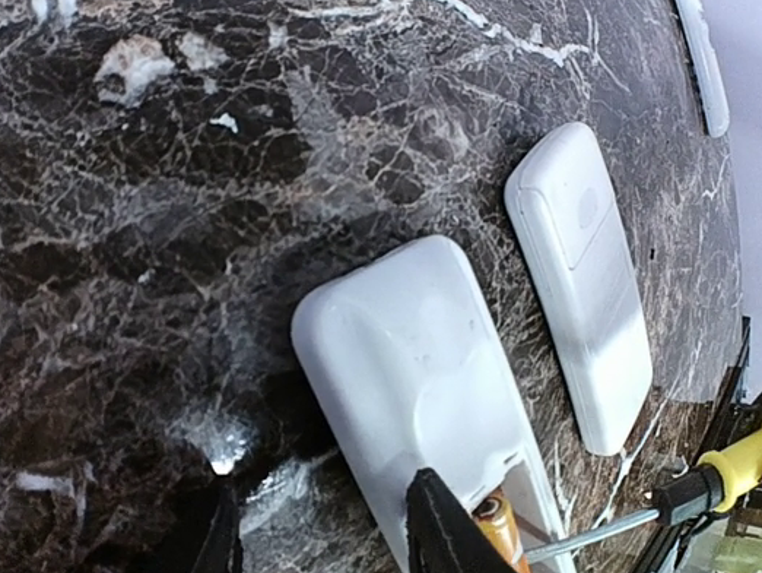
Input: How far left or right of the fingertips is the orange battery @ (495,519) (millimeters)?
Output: 42 millimeters to the right
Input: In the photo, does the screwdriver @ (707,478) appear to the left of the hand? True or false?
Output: false
